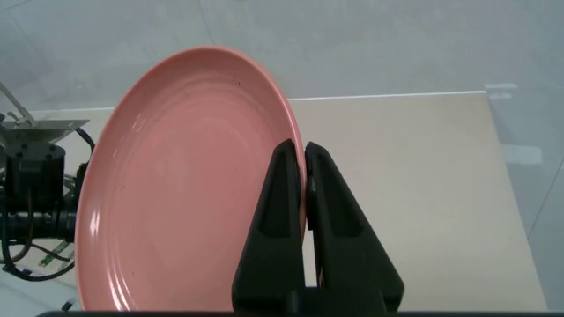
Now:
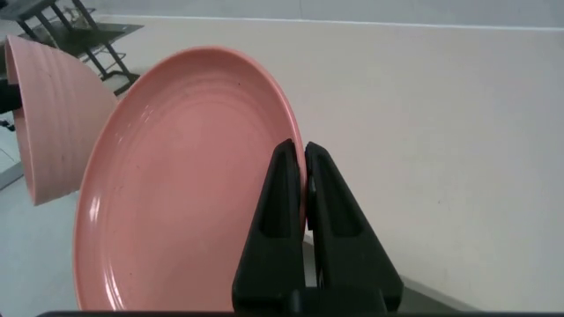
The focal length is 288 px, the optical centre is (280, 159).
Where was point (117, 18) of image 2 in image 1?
[64, 114]
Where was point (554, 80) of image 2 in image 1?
[442, 148]
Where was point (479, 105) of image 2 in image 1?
[383, 183]
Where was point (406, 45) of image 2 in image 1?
[323, 121]
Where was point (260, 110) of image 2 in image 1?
moved
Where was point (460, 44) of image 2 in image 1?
[368, 116]
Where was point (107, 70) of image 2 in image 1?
hidden
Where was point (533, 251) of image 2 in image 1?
out of view
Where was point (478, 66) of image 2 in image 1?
[382, 139]
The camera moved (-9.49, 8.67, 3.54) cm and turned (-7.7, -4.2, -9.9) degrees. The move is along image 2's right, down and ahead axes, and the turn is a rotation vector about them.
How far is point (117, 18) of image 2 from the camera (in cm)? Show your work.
Same point in image 1: (64, 114)
Lens distortion: small
With the camera's turn undone = (64, 114) rotated by (7.7, 4.2, 9.9) degrees = (102, 42)
Parallax in y = 42 - 18 = 24 px
Pixels from centre = 42 - 159 = -117 px
Depth = (focal length · move down - pixels from centre · move ahead) / parallax = (288 · 8.67 - (-117) · 3.54) / 24 = (2496.96 - (-414.18)) / 24 = 2911.14 / 24 = 121.3 cm
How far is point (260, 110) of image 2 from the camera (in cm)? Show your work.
Same point in image 1: it moved, so can't triangulate
Depth by eye ≈ 14.7 cm
